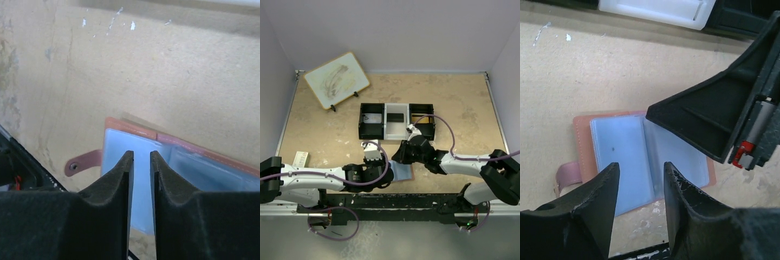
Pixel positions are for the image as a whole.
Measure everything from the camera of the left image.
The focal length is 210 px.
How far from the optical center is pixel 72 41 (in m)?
0.25

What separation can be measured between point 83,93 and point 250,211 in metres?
0.24

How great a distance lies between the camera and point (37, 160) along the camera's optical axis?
37.0 centimetres

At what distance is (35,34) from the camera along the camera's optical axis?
0.30m

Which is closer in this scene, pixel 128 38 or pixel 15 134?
pixel 128 38

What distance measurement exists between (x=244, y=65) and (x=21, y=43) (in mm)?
330

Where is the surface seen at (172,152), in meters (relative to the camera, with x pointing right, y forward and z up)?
(0.034, 0.170, -0.018)

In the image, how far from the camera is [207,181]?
0.15m

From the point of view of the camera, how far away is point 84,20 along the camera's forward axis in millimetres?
230

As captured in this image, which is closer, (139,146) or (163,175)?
(163,175)

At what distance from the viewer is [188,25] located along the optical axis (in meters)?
0.15

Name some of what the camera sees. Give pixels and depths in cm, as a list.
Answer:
- strap (83,162): 22.6 cm

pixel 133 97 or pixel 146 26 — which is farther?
pixel 133 97

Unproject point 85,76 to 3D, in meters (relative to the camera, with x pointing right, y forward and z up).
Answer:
(-0.050, 0.244, 0.060)

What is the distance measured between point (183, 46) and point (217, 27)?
28 mm

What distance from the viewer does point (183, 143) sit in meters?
0.17

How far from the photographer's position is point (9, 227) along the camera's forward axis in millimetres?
32

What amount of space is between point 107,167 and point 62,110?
120 millimetres
